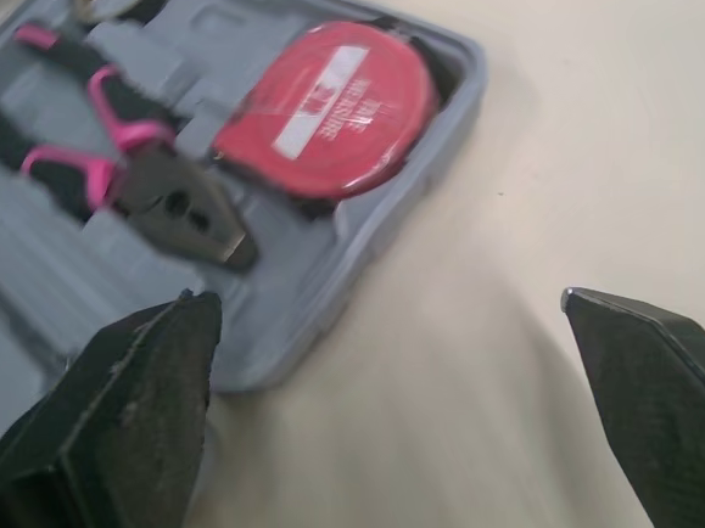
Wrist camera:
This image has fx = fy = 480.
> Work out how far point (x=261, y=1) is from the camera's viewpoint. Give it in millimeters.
Around 171mm.
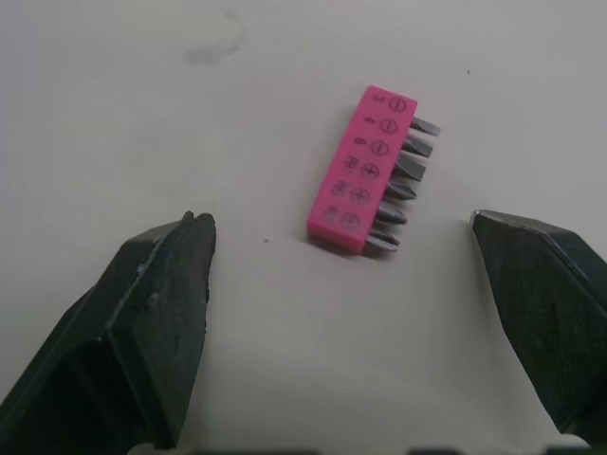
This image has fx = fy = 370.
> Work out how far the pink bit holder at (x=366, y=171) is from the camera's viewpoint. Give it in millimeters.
Around 96mm.
